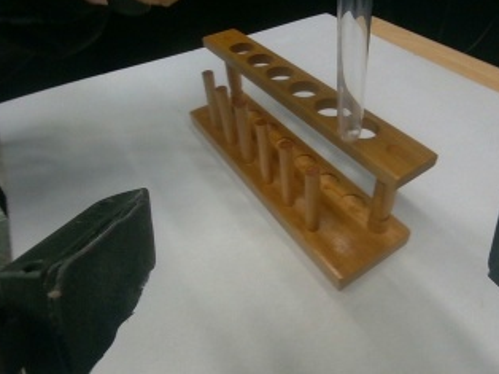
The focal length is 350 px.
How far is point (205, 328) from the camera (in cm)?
21.6
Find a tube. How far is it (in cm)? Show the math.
Pixel: (352, 64)
Edges: (337, 66), (366, 66)
Size in pixels = 366 - 337 = 29 px
True size: about 1.3 cm
Distance = focal length * true size / size in pixels = 350 * 1.3 / 29 = 15.7 cm
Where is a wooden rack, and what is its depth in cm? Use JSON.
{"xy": [309, 155], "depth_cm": 31.0}
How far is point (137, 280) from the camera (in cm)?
8.2
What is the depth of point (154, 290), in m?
0.236
